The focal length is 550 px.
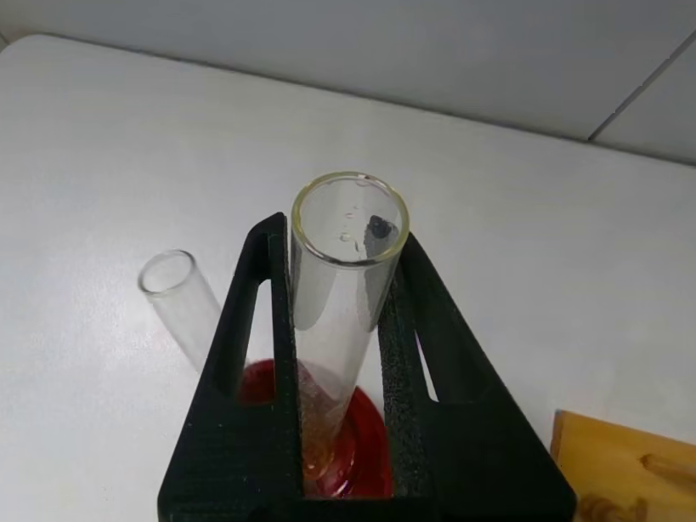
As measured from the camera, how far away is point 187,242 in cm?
32.5

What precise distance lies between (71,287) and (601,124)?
325 millimetres

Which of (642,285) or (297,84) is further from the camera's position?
(297,84)

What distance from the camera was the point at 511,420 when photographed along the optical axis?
0.080 metres

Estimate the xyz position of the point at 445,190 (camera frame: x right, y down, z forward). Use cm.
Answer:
(5.8, -4.3, 34.0)

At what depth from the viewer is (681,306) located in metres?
0.328

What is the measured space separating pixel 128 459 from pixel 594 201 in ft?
1.004

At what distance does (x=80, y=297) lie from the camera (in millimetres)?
312

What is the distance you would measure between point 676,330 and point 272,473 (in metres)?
0.316

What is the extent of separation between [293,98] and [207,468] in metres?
0.310

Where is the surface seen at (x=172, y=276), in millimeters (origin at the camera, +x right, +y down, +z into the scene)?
(-106, 9, 319)

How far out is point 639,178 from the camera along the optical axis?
1.136ft

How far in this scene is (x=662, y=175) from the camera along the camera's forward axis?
34.7 centimetres

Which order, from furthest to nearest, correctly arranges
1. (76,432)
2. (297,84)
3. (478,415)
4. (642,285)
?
1. (297,84)
2. (642,285)
3. (76,432)
4. (478,415)

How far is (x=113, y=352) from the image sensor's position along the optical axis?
30.5cm

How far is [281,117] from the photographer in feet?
1.141

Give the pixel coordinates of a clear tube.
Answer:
(340, 308)

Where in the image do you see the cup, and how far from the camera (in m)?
(370, 452), 0.207 m

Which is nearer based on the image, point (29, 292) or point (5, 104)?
point (29, 292)
